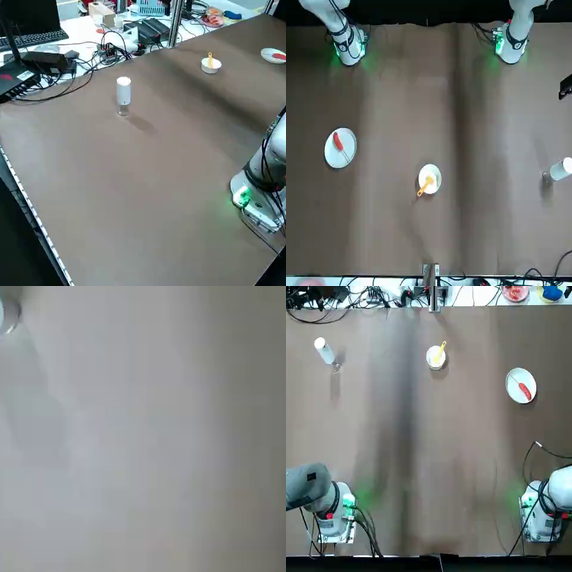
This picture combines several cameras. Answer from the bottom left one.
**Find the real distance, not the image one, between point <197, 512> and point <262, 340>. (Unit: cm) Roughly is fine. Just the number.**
22

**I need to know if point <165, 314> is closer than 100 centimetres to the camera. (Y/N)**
Y

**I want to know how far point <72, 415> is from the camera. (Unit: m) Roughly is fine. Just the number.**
0.59

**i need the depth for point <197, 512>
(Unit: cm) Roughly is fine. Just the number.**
62

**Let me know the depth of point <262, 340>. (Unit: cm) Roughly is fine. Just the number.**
57

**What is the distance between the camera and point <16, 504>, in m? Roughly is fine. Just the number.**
0.62

